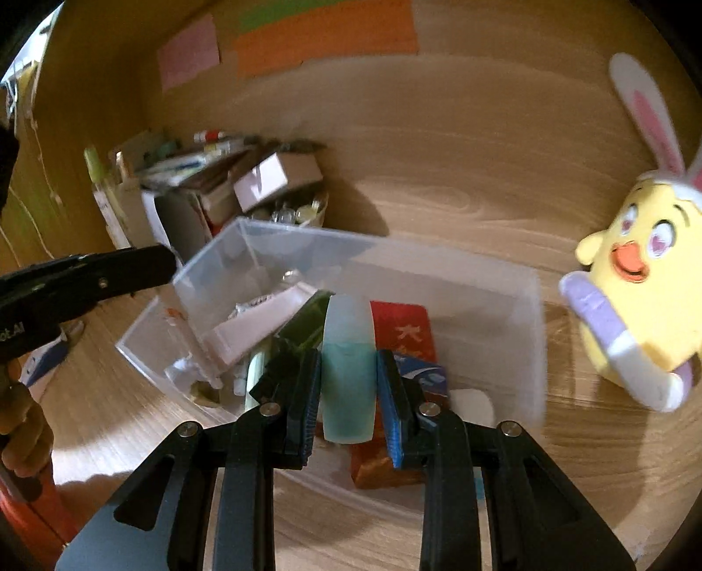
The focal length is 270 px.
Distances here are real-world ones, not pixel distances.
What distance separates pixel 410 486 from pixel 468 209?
0.836ft

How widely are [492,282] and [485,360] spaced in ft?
0.216

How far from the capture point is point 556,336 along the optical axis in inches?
7.56

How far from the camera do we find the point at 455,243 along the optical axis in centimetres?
28.6

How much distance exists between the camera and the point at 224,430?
0.072m

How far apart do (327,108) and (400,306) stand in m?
0.215

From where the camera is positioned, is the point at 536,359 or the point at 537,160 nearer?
the point at 536,359

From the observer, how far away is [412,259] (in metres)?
0.189

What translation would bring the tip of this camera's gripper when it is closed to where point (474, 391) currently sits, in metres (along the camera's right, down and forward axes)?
(0.075, 0.022, 0.011)

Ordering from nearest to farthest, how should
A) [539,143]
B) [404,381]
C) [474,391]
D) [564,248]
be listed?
[404,381] → [474,391] → [539,143] → [564,248]

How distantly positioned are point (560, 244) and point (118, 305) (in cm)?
58.2

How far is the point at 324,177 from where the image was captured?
0.301m

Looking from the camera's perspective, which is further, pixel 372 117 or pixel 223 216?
pixel 223 216

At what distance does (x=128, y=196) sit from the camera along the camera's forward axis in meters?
0.243

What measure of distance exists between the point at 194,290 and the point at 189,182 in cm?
11.6

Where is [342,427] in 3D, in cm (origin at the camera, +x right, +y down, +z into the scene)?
(-0.1, 5.9, 10.8)

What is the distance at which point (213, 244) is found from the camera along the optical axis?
0.215 meters

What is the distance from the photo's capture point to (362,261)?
0.211m

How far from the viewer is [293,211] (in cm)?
26.9

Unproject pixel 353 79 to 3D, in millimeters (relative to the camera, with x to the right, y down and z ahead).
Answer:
(8, -207, 205)

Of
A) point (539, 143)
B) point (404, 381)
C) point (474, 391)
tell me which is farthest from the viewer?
point (539, 143)

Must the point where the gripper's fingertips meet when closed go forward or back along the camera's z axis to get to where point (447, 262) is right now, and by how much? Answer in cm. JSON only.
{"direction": "forward", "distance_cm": 4.8}

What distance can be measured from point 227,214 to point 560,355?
0.372 m

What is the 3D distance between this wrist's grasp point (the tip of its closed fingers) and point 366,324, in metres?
0.023

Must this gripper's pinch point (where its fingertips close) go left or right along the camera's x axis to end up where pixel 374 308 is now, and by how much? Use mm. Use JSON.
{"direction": "right", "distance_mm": 20}

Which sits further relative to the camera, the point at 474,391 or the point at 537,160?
the point at 537,160

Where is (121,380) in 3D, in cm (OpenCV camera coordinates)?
(-24.7, 9.6, 21.0)
